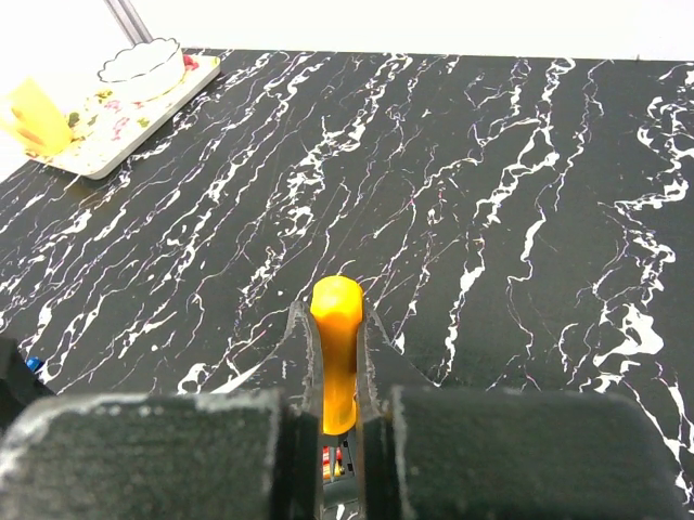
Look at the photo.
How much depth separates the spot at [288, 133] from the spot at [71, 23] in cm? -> 16.5 centimetres
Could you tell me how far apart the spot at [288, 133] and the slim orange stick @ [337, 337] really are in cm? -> 46.9 centimetres
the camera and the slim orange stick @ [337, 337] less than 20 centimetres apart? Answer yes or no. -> yes
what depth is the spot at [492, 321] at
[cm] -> 32.8 centimetres
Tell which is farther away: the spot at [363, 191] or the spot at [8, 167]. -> the spot at [8, 167]
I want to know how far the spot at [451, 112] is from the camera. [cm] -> 49.5 centimetres
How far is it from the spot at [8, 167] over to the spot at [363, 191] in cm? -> 60.4 centimetres
